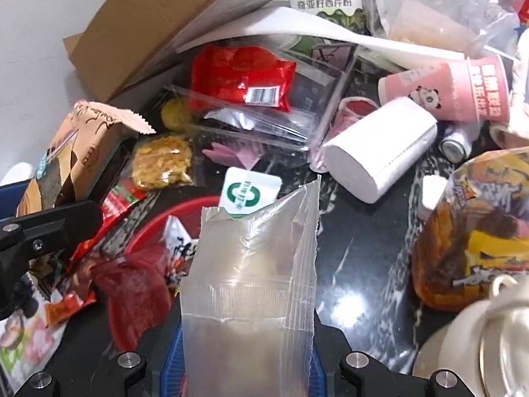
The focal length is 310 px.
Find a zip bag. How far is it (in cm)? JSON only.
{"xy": [250, 310], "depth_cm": 8.1}
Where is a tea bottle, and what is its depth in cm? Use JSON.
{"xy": [493, 230], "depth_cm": 13.5}
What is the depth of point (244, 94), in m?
0.353
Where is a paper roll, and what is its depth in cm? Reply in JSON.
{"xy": [379, 151], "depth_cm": 28.5}
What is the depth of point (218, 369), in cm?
8.3
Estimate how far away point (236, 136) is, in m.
0.354
